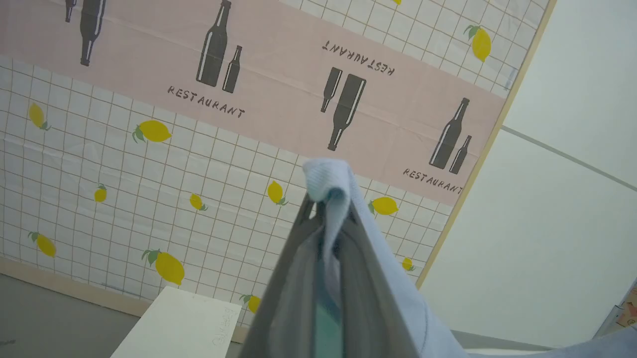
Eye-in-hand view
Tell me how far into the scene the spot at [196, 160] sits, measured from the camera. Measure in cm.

Its depth is about 57.0 centimeters.

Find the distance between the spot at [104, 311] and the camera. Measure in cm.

It's about 65.6 centimeters away.

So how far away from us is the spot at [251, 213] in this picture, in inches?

Looks like 24.0 inches.

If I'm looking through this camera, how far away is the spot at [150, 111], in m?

Looks like 0.535 meters.

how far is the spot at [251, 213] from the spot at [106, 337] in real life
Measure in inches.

approx 20.2 inches

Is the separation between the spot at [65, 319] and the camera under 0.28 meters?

no

